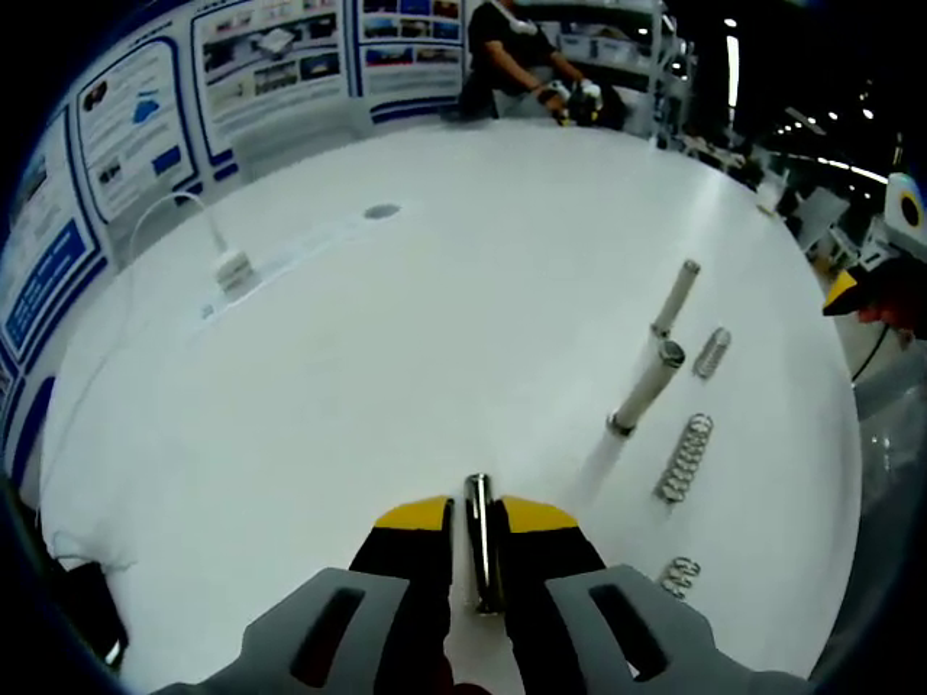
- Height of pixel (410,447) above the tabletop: 0.0 cm
